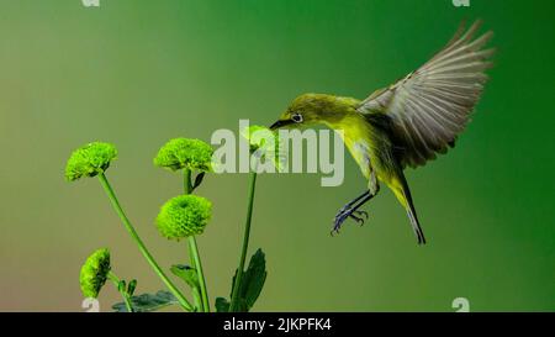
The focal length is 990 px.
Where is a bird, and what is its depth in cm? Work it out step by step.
Position in the image: (402, 119)
Opposite edges: (333, 220), (493, 49)
Span in pixels = √((493 - 333)² + (220 - 49)²) = 234 px
Physical span ≈ 11.5 cm
Depth = focal length × physical span / span in pixels = 990 × 11.5 / 234 = 48.7 cm
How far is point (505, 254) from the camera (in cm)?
54.0
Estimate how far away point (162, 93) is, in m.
0.540
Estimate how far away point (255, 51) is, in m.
0.545
